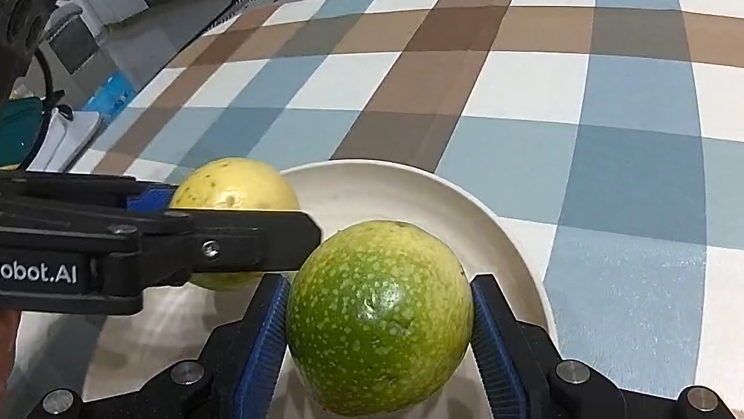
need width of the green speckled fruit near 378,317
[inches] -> About 1.8 inches.
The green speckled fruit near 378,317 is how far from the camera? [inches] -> About 3.9 inches.
